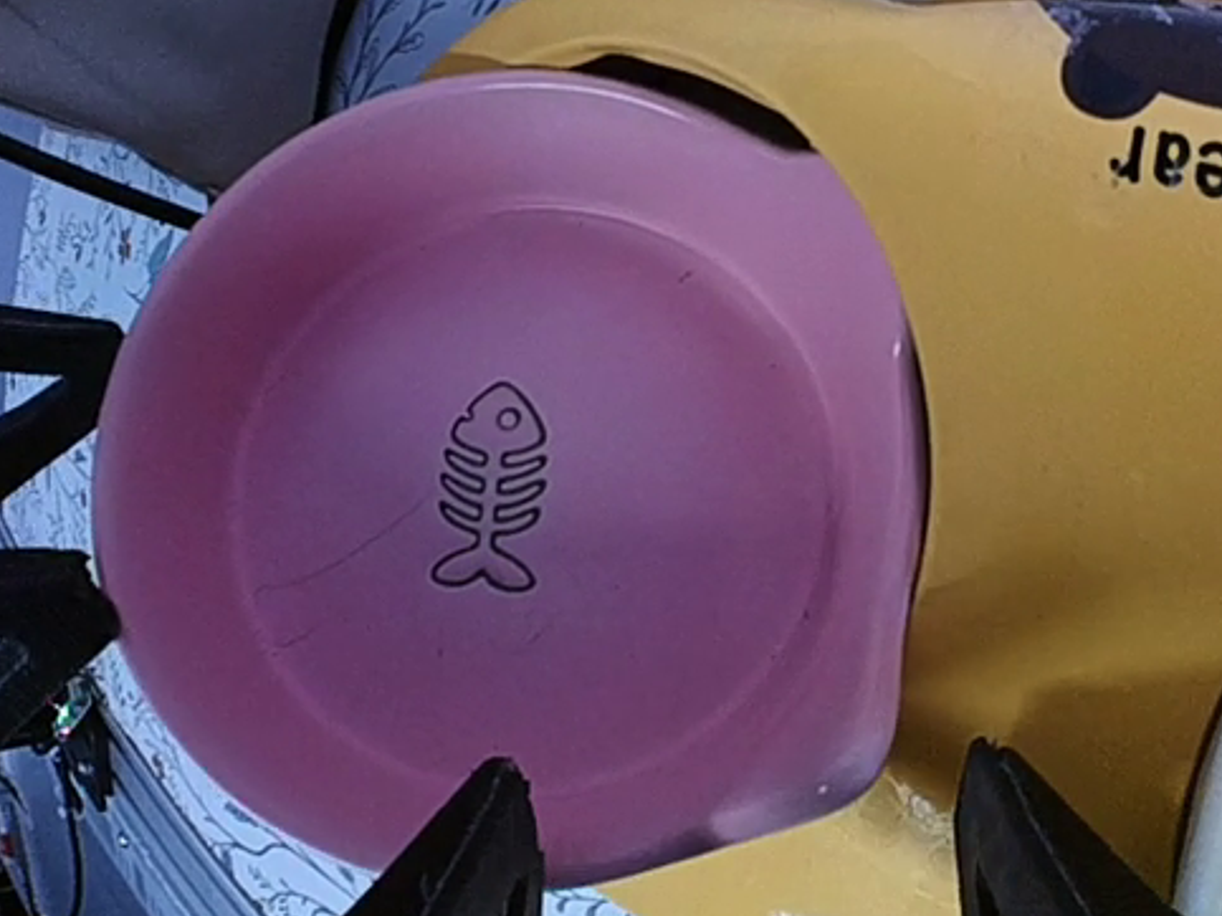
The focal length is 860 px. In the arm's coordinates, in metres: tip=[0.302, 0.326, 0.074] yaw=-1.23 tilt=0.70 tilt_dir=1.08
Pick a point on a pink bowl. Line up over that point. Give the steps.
Pink bowl: at (512, 436)
Going straight down, the gripper lands at: (749, 798)
Gap right in the image ~ -0.054 m
Gap up in the image ~ 0.042 m
Image right, in the arm's axes = (cos(yaw), sin(yaw)) = (cos(-1.23), sin(-1.23)) = (0.334, -0.942)
Image up, in the arm's axes = (-sin(yaw), cos(yaw)) = (0.942, 0.334)
Move = gap right * image right + gap up * image up = -0.054 * (0.334, -0.942) + 0.042 * (0.942, 0.334) = (0.022, 0.065) m
New position = tip + move = (0.302, 0.326) + (0.022, 0.065) = (0.324, 0.391) m
Length of the move = sqrt(0.022**2 + 0.065**2) = 0.069 m
Lined up already (within 0.02 m)? 0.069 >= 0.02, so no
